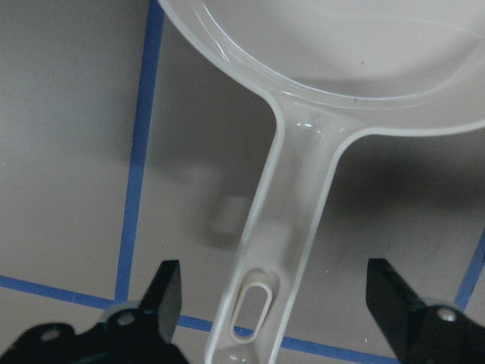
the handle at 312,138 position wrt fingertips (centimetres) = 2 to the right, 6 up, 3 forward
